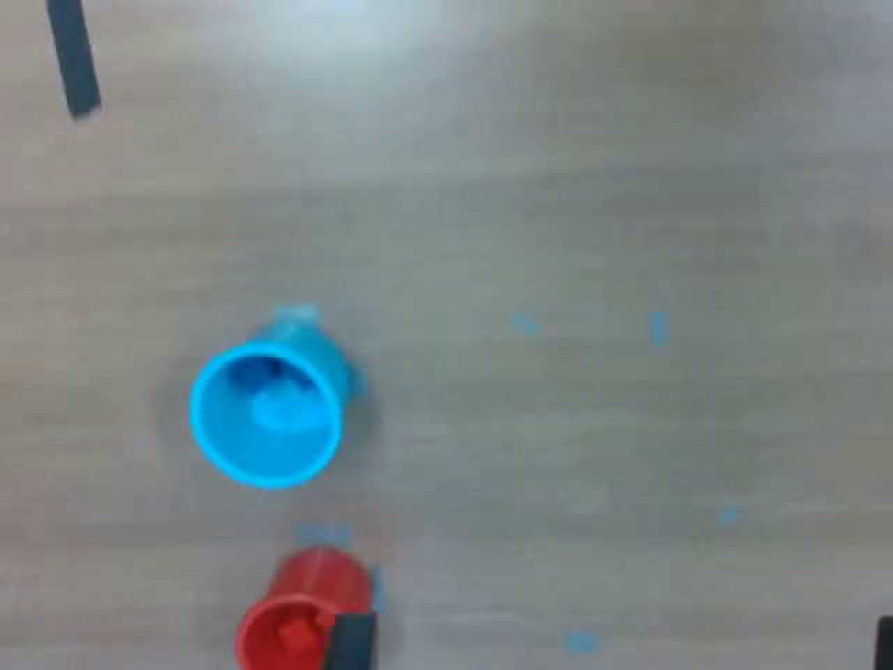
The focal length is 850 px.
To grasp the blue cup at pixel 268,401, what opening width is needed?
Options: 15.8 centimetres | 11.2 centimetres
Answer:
11.2 centimetres
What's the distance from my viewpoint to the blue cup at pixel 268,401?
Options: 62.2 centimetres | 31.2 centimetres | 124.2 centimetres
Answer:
62.2 centimetres
